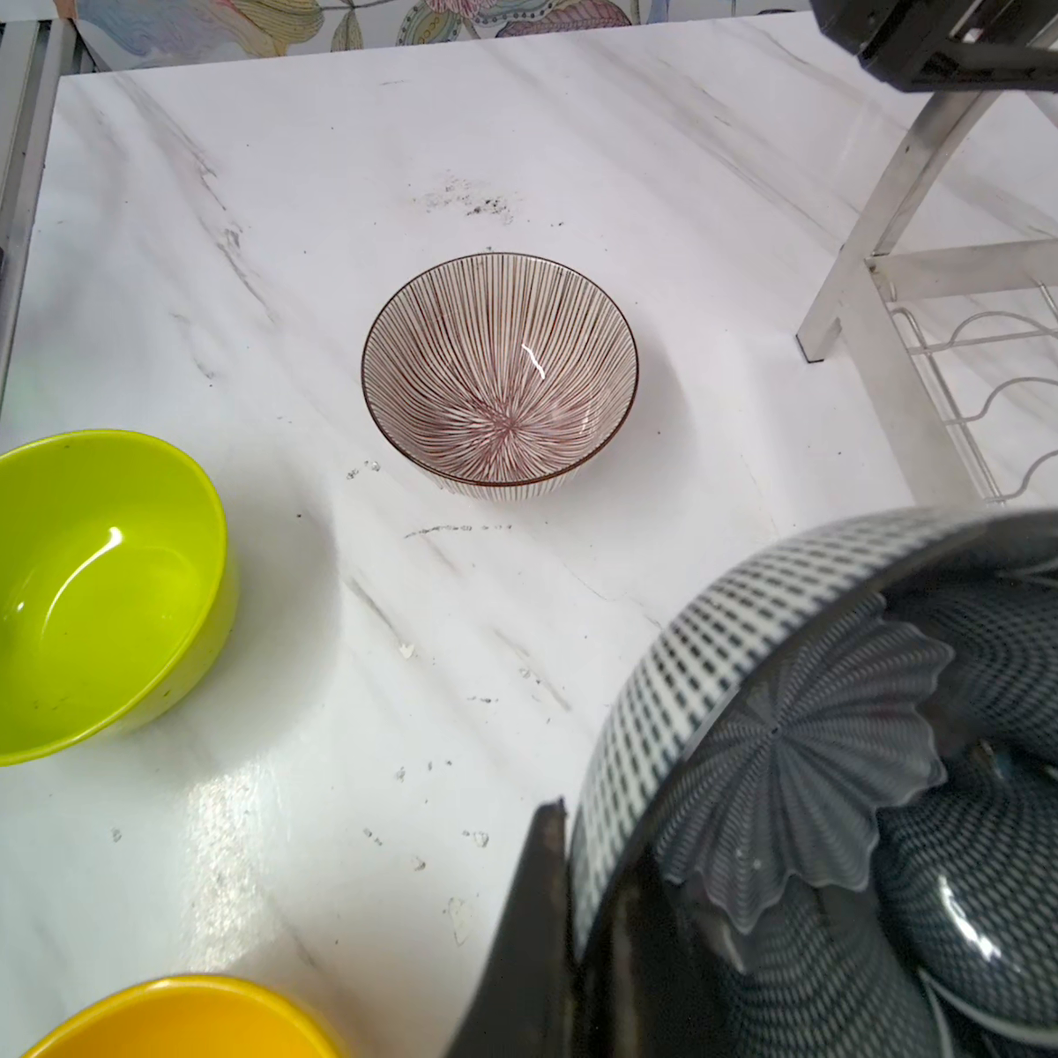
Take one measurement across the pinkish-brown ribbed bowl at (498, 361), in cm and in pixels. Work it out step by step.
Real span ≈ 10.8 cm
Edges: (411, 281), (588, 459)
Span in the image = sqrt((588 - 411)^2 + (459 - 281)^2) = 251 px
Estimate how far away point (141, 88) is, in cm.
39.8
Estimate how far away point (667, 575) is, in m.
0.273
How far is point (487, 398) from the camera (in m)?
0.292
